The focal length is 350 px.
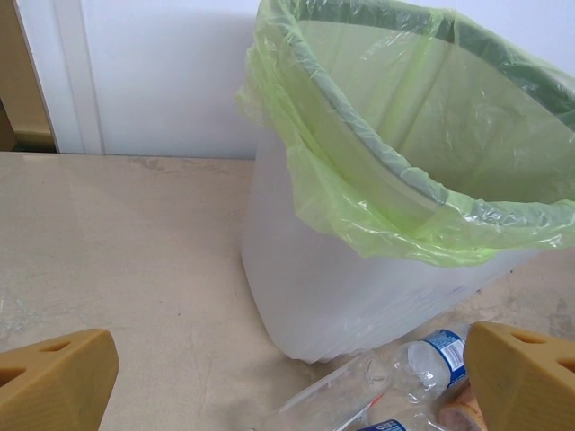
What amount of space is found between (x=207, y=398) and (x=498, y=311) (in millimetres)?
431

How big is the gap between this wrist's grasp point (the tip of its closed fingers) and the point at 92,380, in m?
0.049

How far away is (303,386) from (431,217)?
0.971 feet

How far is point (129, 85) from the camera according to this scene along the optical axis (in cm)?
47.3

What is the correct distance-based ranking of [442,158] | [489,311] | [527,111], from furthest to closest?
[489,311] > [442,158] > [527,111]

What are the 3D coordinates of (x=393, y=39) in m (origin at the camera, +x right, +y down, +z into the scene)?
(0.105, -0.168, 0.335)

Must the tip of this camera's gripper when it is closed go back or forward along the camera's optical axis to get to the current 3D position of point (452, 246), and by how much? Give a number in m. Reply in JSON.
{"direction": "forward", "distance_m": 0.070}

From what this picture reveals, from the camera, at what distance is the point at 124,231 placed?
445mm

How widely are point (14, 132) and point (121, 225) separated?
21.4cm

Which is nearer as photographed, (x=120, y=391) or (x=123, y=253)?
(x=120, y=391)

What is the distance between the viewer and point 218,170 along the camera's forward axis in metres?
0.557

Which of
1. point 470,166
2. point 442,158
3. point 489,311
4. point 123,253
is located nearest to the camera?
point 470,166

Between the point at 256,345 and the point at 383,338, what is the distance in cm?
14.0

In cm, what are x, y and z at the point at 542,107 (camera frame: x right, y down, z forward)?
(22.5, -9.2, 30.1)

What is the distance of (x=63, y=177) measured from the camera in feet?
1.553

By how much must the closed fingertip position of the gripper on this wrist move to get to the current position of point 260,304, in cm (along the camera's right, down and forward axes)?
(-2.8, 6.9, 30.1)

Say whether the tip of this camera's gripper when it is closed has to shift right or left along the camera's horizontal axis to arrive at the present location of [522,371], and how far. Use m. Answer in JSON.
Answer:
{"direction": "right", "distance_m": 0.048}

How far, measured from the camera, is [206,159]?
56.7 centimetres

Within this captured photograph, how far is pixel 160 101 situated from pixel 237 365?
0.371 meters

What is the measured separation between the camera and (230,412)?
34.5cm

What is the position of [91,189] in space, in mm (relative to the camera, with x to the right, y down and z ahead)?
(-262, -32, 472)

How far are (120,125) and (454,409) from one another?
1.839ft

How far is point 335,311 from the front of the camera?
0.871ft

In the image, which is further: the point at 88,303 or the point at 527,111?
the point at 88,303

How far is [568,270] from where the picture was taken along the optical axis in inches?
24.25

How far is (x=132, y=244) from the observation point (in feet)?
1.428

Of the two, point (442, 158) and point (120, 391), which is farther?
point (442, 158)
